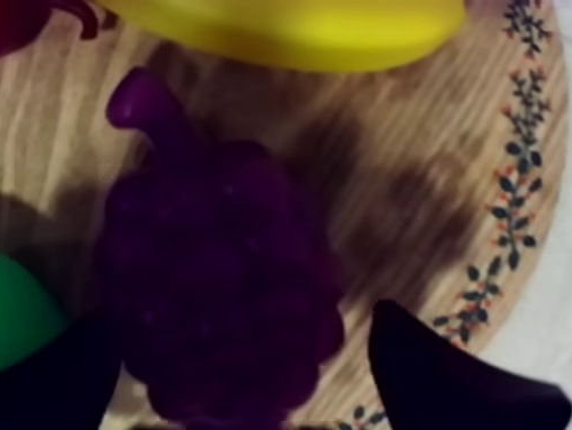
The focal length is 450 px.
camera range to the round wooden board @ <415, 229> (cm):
15.2
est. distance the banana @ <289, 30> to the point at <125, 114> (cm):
4.2
